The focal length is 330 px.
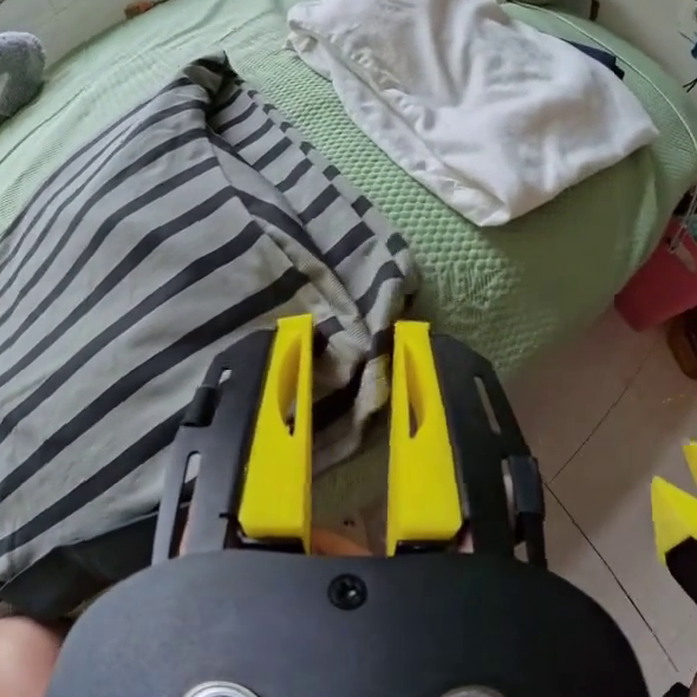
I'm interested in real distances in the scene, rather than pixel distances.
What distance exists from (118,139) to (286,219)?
6.84 inches

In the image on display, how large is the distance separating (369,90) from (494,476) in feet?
0.883

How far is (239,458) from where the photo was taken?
0.073 m

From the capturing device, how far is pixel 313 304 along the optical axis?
162mm

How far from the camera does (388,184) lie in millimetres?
192

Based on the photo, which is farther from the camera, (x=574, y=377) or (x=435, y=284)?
(x=574, y=377)

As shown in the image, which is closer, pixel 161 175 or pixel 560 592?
pixel 560 592

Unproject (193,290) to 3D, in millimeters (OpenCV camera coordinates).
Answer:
(-84, -31, 166)

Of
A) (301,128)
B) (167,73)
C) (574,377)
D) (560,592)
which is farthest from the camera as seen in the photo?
(574,377)

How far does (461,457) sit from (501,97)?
0.248m

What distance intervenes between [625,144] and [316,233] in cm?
26.4

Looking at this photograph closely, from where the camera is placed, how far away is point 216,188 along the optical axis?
6.95 inches

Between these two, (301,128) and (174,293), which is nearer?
(174,293)

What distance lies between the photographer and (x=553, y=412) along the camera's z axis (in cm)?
59.4

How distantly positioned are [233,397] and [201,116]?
22.5 centimetres

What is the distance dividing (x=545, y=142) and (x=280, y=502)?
242mm

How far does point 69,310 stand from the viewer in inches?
6.62

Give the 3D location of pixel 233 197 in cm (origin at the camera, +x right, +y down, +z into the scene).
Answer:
(-6.8, -8.7, 17.5)

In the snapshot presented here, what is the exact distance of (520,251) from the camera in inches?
7.28

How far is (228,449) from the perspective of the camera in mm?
75

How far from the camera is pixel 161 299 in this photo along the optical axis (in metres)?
0.166

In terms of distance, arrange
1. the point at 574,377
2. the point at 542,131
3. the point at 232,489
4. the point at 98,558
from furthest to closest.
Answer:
the point at 574,377 → the point at 542,131 → the point at 98,558 → the point at 232,489

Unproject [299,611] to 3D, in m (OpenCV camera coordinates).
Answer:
(-0.008, 0.044, 0.045)
